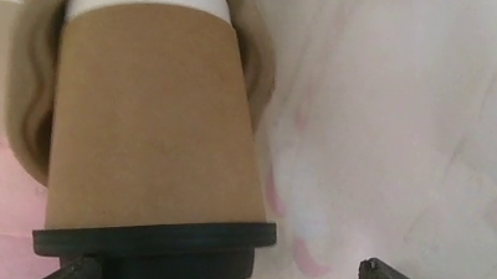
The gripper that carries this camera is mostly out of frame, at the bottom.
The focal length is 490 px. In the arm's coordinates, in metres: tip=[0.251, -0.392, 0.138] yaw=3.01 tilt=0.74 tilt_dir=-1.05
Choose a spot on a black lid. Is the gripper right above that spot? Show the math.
Black lid: pixel (174, 265)
Going straight down, the gripper lands at: (245, 258)
Offset right in the image ≈ -0.014 m
Offset up in the image ≈ 0.001 m
Image right, in the arm's axes = (cos(yaw), sin(yaw)) = (cos(3.01), sin(3.01)) = (-0.991, 0.131)
Image up, in the arm's axes = (-sin(yaw), cos(yaw)) = (-0.131, -0.991)
Move = offset right × image right + offset up × image up = -0.014 × (-0.991, 0.131) + 0.001 × (-0.131, -0.991) = (0.014, -0.003) m
Target = tip + move = (0.251, -0.392) + (0.014, -0.003) = (0.265, -0.395) m
Distance to move = √(0.014² + (-0.003)²) = 0.014 m
Lined up (within 0.02 m)? 0.014 < 0.02, so yes
